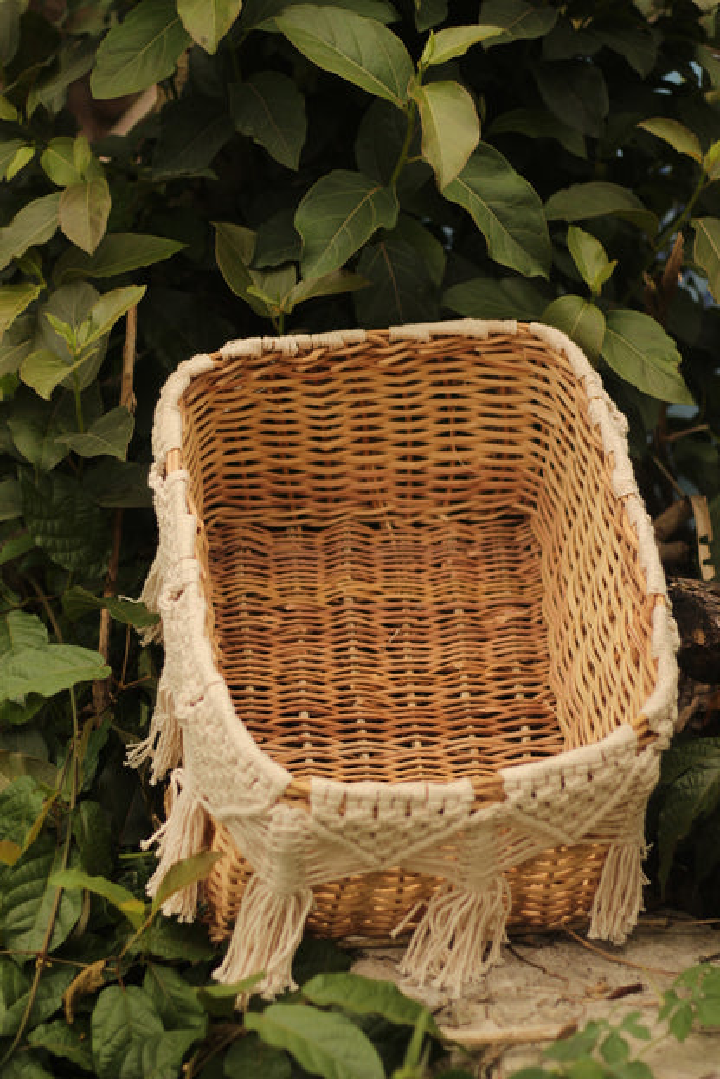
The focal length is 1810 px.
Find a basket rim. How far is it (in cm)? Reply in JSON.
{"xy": [623, 490], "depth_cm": 133.6}
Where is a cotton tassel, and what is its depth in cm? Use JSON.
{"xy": [179, 846], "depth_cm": 124.9}
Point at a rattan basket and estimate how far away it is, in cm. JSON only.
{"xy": [402, 642], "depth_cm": 151.2}
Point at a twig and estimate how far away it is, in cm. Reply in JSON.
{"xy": [116, 519], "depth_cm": 152.1}
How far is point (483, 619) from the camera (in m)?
1.524
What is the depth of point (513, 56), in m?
1.576
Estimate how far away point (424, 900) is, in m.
1.230
